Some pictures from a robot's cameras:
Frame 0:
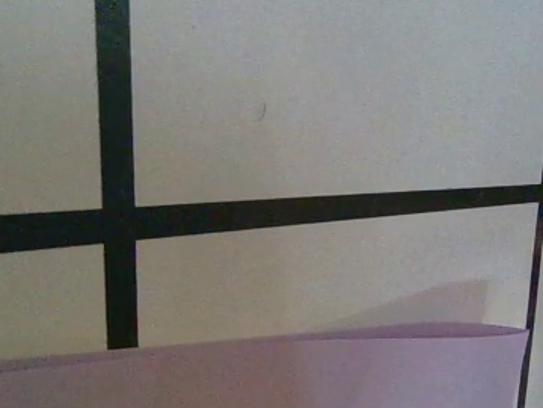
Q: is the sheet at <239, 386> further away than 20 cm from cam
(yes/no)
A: No
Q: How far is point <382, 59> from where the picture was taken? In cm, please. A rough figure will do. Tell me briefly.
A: 10 cm.
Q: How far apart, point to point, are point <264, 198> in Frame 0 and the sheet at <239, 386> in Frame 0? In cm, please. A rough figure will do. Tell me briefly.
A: About 3 cm.
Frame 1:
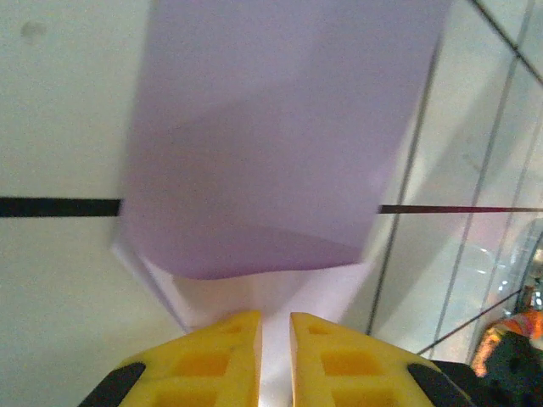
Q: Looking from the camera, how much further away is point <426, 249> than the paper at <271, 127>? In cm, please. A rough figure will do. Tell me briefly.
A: Close to 9 cm.
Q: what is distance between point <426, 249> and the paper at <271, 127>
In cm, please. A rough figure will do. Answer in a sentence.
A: It's about 14 cm.
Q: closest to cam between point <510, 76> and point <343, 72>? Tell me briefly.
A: Going with point <343, 72>.
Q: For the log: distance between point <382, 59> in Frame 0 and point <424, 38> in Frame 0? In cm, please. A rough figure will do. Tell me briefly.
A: About 1 cm, straight-line.
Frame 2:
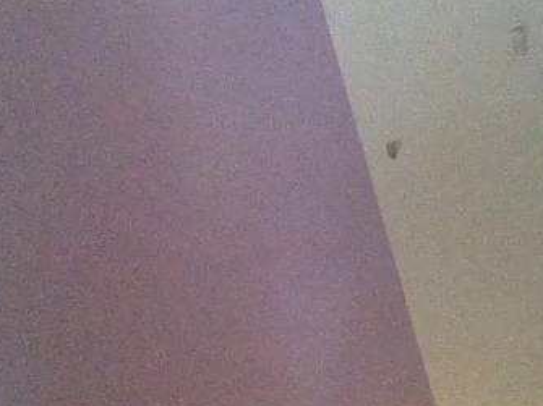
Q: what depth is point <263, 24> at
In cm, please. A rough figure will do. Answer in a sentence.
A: I'd say 9 cm.
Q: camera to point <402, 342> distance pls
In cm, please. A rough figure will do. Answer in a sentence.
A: Its depth is about 8 cm.
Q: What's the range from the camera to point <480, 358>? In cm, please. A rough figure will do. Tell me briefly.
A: Depth: 7 cm.
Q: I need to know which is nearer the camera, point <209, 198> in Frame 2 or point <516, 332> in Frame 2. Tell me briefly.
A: Point <516, 332> in Frame 2, it seems.
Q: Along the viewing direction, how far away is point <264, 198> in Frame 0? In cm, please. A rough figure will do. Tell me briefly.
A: Approximately 8 cm.
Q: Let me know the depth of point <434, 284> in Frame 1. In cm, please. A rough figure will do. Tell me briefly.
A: Looks like 21 cm.
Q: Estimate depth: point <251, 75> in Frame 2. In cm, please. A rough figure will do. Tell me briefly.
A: 9 cm or so.
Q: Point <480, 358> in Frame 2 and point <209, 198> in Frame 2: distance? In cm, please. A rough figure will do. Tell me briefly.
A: Estimated: 5 cm.
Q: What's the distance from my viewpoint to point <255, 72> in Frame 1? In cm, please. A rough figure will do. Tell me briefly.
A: 9 cm, roughly.
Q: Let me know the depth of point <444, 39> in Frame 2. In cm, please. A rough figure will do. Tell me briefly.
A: Roughly 7 cm.
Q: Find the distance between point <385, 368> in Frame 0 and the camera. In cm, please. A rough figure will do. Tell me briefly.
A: Close to 10 cm.
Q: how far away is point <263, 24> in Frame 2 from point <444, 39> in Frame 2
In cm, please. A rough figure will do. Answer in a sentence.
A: I'd say 3 cm.
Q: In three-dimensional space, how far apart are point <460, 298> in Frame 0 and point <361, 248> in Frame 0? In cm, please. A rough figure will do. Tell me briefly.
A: Best guess: 3 cm.
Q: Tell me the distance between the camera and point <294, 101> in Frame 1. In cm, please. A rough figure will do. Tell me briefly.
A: Maybe 10 cm.
